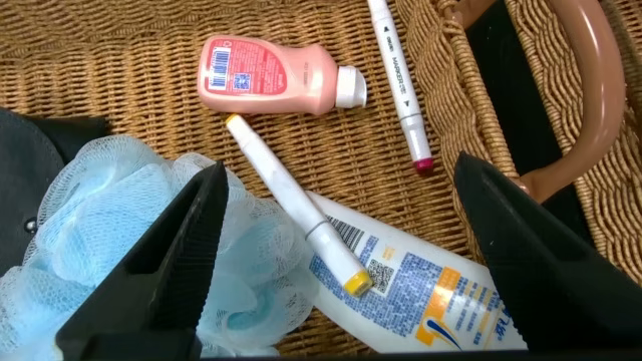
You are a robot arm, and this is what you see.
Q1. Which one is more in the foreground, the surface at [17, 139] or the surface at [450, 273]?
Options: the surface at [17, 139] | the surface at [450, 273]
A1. the surface at [450, 273]

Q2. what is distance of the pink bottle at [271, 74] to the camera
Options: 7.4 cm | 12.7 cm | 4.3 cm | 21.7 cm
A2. 21.7 cm

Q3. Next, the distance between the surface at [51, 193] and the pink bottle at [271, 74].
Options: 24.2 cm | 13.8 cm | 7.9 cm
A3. 13.8 cm

